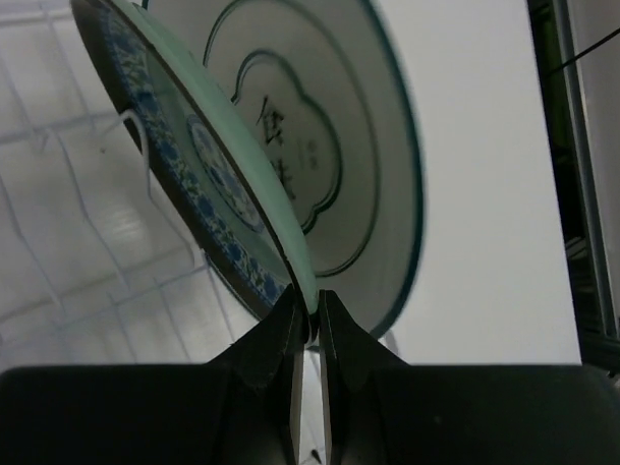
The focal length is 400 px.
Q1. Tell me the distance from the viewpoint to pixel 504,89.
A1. 445 millimetres.

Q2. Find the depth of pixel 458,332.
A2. 416 millimetres.

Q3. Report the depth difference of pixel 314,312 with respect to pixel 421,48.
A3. -265 millimetres.

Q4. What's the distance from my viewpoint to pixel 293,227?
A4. 108 millimetres.

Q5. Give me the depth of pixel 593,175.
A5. 640 millimetres.

